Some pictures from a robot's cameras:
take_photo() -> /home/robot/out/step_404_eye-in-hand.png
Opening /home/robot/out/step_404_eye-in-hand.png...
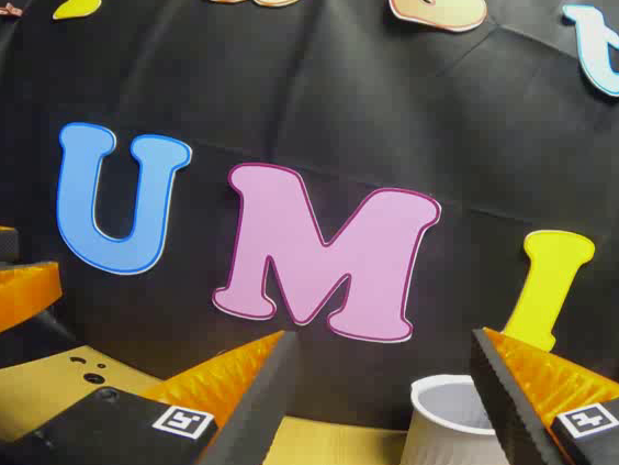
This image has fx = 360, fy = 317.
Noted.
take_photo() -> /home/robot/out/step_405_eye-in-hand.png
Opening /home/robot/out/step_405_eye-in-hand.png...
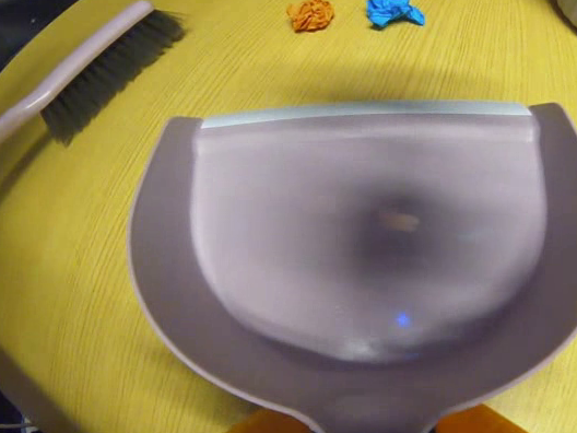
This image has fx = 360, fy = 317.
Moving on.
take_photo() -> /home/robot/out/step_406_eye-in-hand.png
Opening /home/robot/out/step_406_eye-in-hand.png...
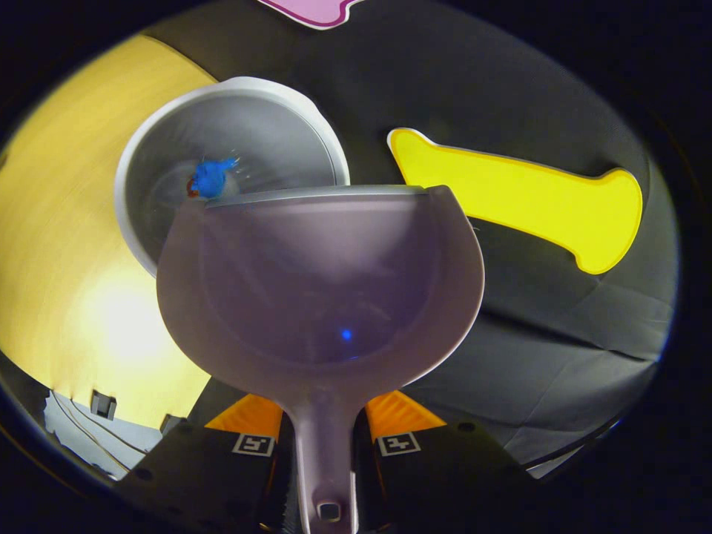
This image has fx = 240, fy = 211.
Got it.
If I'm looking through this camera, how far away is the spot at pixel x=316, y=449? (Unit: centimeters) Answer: 7.1 centimetres
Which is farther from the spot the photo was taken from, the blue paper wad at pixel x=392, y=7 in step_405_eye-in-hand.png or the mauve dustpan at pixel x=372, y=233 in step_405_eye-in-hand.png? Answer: the blue paper wad
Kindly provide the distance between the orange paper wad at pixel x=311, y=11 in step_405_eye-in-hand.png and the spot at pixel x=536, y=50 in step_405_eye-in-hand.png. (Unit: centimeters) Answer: 16.9 centimetres
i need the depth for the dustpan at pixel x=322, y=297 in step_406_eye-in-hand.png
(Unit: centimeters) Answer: 16.9 centimetres
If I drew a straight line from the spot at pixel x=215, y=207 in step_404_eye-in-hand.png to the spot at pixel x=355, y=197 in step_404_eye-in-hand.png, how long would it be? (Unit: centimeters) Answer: 23.9 centimetres
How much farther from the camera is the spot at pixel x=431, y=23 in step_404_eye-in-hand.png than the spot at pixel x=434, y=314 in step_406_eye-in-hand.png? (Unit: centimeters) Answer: 34.0 centimetres
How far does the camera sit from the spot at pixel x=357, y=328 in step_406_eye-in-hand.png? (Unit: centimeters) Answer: 16.1 centimetres
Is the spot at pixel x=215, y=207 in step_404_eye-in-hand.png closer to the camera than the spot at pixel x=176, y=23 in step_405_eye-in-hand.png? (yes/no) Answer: no
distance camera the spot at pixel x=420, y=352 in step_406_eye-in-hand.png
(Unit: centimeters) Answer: 13.4 centimetres
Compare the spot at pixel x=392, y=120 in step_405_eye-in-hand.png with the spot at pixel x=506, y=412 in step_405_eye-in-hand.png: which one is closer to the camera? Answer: the spot at pixel x=506, y=412 in step_405_eye-in-hand.png
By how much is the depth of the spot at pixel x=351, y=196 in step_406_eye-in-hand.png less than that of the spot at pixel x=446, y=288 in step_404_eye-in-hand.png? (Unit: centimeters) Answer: 39.9 centimetres
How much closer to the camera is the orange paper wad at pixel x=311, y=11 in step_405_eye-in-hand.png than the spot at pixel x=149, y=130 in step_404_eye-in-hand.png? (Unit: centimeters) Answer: 36.1 centimetres
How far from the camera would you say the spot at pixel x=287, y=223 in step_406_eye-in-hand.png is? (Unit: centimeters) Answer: 16.7 centimetres
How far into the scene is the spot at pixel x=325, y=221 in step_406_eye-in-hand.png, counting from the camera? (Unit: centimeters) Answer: 17.0 centimetres
